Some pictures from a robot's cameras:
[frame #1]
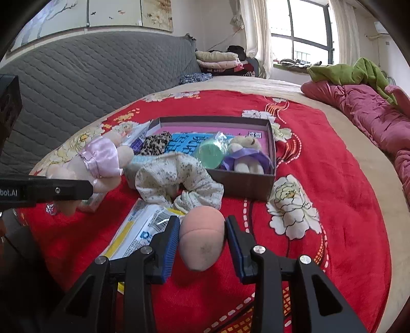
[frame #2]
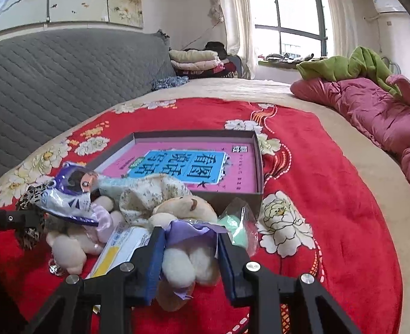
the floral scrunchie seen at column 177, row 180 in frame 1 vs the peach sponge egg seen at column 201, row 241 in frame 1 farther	The floral scrunchie.
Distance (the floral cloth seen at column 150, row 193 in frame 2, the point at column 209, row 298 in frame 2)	12 centimetres.
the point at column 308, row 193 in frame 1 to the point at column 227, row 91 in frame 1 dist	58 centimetres.
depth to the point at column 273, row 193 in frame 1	19 centimetres.
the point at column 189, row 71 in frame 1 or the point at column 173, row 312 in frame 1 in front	The point at column 173, row 312 in frame 1.
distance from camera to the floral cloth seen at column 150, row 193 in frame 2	18 centimetres.
